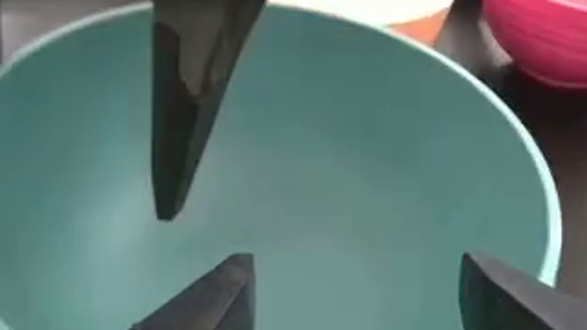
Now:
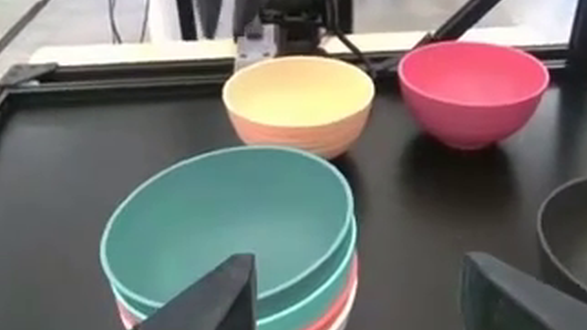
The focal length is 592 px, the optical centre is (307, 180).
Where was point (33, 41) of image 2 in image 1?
out of view
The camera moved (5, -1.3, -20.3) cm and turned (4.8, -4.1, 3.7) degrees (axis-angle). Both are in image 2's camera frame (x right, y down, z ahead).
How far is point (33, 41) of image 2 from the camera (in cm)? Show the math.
In image 1: out of view, so can't triangulate
Estimated depth ≈ 312.1 cm
